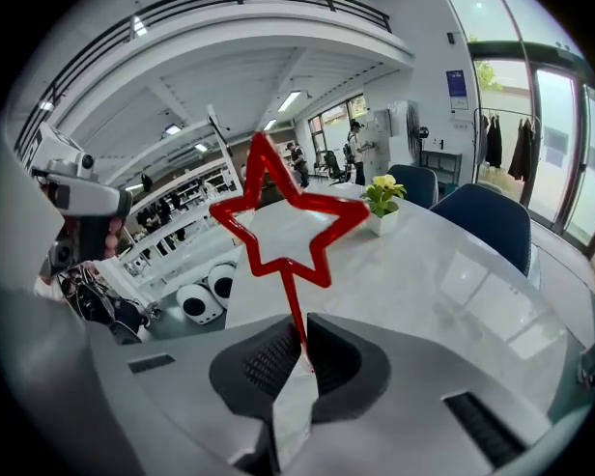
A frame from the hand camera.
> How far away from the viewer does pixel 424,323 sit?
It's 18.4 cm away.
> Point to a red outline star. It may not be in the frame, in which case answer "missing".
287,218
